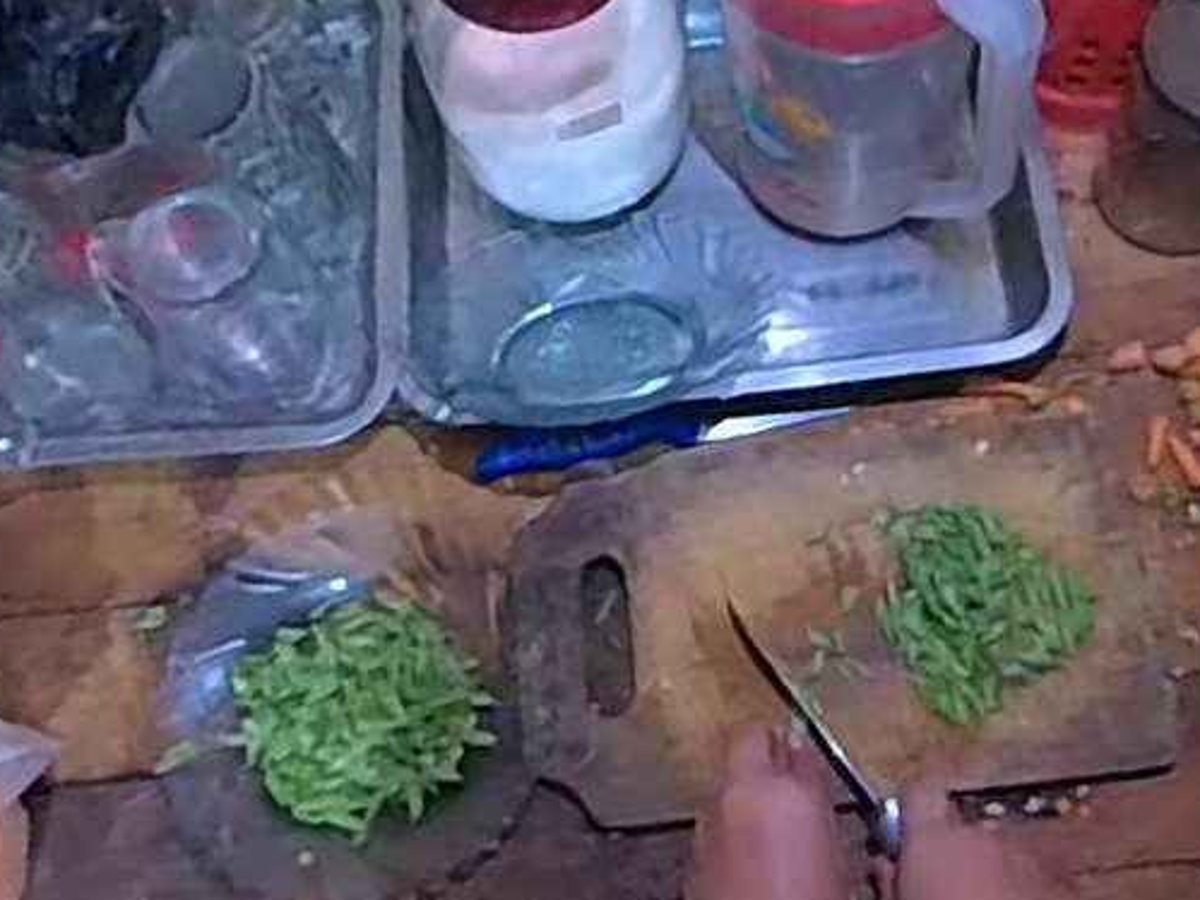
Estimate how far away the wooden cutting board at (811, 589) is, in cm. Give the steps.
Edge pixels: (504, 647), (1150, 580)
Actual span ≈ 31.5 cm
Apparent span = √((1150 - 504)² + (647 - 580)²) = 649 px
Focal length ≈ 1410 px
Distance = focal length × actual span / apparent span = 1410 × 31.5 / 649 = 68.4 cm
